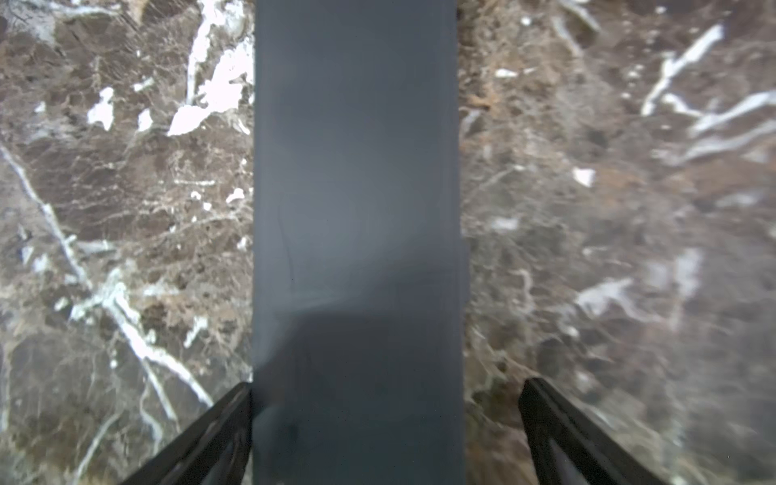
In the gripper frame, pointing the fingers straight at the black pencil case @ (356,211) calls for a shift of 1.2 cm to the left and 5.1 cm up.
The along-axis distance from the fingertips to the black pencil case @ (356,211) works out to 3.8 cm.
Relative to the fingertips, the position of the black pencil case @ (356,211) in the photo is higher.
